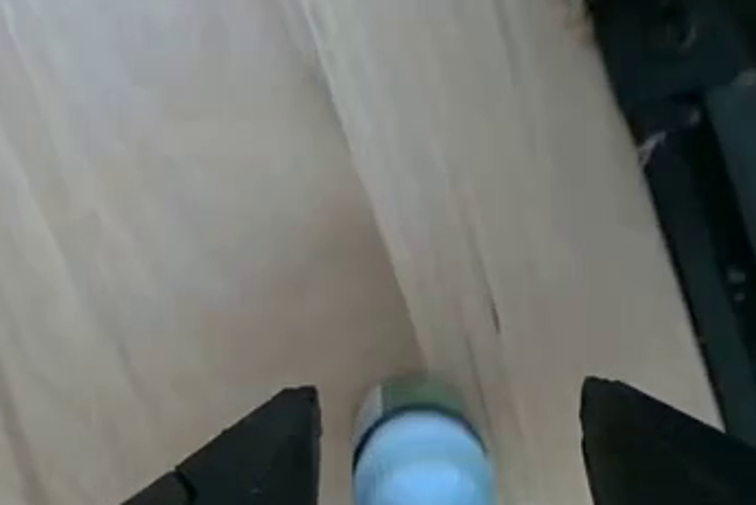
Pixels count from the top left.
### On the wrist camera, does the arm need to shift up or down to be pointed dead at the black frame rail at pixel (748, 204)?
Up

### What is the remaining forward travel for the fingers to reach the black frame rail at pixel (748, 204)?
19 millimeters

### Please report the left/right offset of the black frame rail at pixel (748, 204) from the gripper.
Right 52 millimeters

